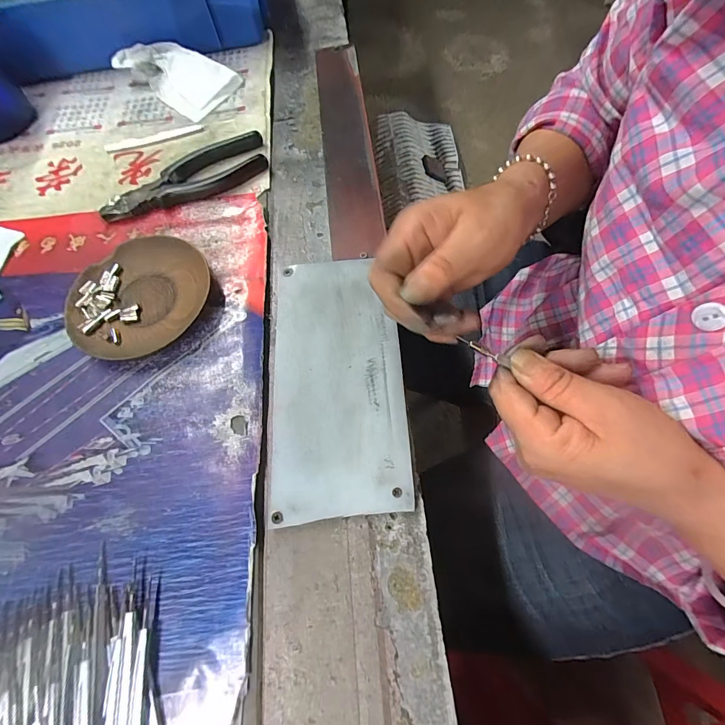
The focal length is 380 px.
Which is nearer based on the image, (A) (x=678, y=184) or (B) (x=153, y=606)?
(A) (x=678, y=184)

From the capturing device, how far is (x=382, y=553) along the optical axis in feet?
0.77

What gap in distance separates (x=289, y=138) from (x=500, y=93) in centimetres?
145.2

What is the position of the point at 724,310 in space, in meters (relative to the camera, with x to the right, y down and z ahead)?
(0.181, -0.026, 0.188)

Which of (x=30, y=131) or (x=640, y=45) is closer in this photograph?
(x=640, y=45)

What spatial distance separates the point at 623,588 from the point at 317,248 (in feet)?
1.26

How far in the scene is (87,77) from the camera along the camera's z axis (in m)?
0.45

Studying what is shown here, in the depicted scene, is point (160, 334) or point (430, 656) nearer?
point (430, 656)

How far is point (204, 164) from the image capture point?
36.9 cm

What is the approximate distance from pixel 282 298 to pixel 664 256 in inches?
9.99

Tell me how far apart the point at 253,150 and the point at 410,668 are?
439 mm

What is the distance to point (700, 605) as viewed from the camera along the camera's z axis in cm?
27.4

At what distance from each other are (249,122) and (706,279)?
0.42 m

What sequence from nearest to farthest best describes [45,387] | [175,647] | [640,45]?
[175,647]
[640,45]
[45,387]

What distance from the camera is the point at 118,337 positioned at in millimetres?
296

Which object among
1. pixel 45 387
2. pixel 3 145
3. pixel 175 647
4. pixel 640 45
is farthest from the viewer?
pixel 3 145

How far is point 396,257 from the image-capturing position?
22.2cm

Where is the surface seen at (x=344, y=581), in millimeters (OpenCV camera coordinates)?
(-11, 133, 229)

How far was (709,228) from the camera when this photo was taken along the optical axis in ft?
0.62

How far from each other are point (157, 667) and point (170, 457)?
0.393 ft

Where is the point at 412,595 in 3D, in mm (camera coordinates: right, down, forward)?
(29, 139, 224)

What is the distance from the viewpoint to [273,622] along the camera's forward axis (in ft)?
0.73

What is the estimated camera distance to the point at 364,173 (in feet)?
1.20
